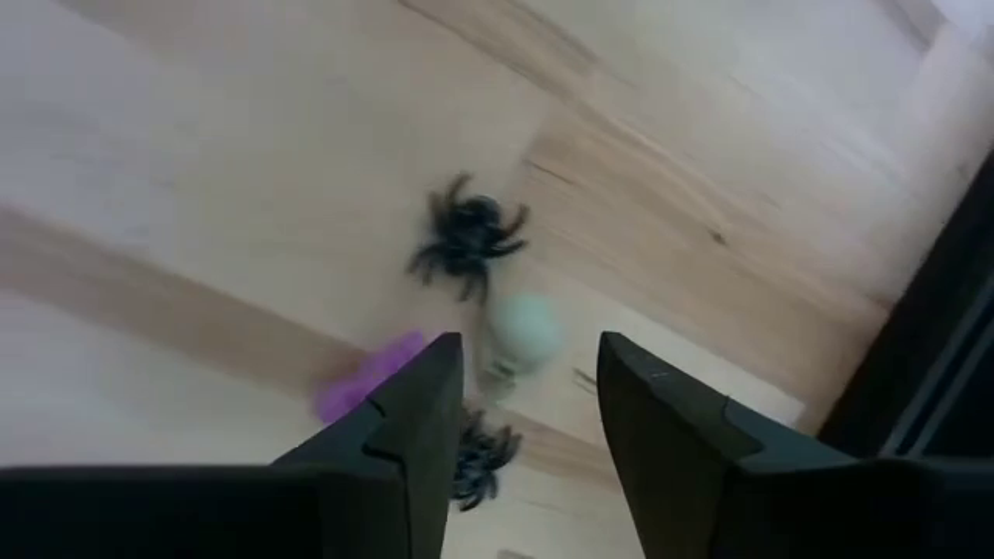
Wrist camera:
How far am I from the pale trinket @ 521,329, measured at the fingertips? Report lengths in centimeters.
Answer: 3.8 cm.
